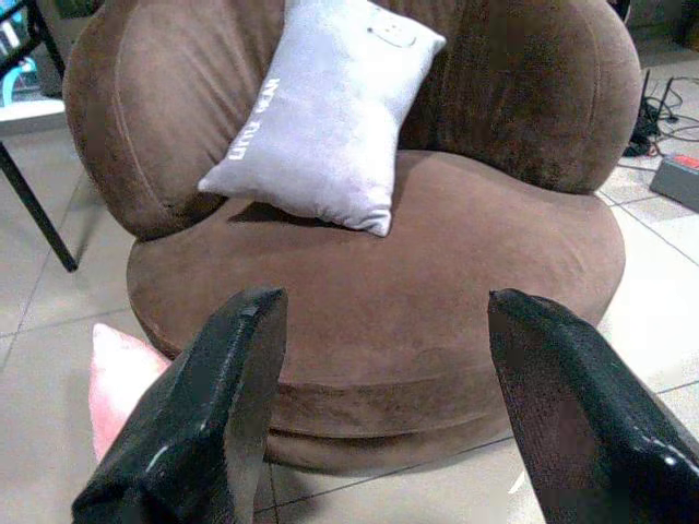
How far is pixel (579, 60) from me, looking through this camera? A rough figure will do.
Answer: 67 cm
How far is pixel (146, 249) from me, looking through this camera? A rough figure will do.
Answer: 70 cm
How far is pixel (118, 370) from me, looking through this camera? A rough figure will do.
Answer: 55 cm
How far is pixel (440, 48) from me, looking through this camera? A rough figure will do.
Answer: 77 cm
